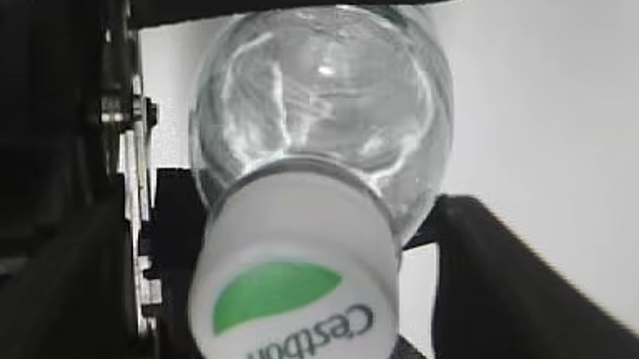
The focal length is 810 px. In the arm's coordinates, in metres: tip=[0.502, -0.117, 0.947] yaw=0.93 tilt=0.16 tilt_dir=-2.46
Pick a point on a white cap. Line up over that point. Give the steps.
White cap: pixel (295, 278)
Spot straight below the gripper: (278, 265)
Offset right in the image ≈ 0.004 m
Offset up in the image ≈ 0.004 m
Image right, in the arm's axes = (cos(yaw), sin(yaw)) = (cos(0.93), sin(0.93)) = (0.598, 0.802)
Image up, in the arm's axes = (-sin(yaw), cos(yaw)) = (-0.802, 0.598)
Move = offset right × image right + offset up × image up = 0.004 × (0.598, 0.802) + 0.004 × (-0.802, 0.598) = (-0.001, 0.006) m
Target = tip + move = (0.502, -0.117) + (-0.001, 0.006) = (0.501, -0.111) m
Distance to move = √((-0.001)² + 0.006²) = 0.006 m
Lined up before moving (within 0.02 m)? 0.006 < 0.02, so yes
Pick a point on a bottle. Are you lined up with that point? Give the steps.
Bottle: pixel (321, 115)
Spot straight below the gripper: (278, 265)
Offset right in the image ≈ 0.002 m
Offset up in the image ≈ 0.007 m
Image right, in the arm's axes = (cos(yaw), sin(yaw)) = (cos(0.93), sin(0.93)) = (0.598, 0.802)
Image up, in the arm's axes = (-sin(yaw), cos(yaw)) = (-0.802, 0.598)
Move = offset right × image right + offset up × image up = 0.002 × (0.598, 0.802) + 0.007 × (-0.802, 0.598) = (-0.004, 0.006) m
Target = tip + move = (0.502, -0.117) + (-0.004, 0.006) = (0.498, -0.111) m
Distance to move = √((-0.004)² + 0.006²) = 0.007 m
Lined up (within 0.02 m)? 0.007 < 0.02, so yes
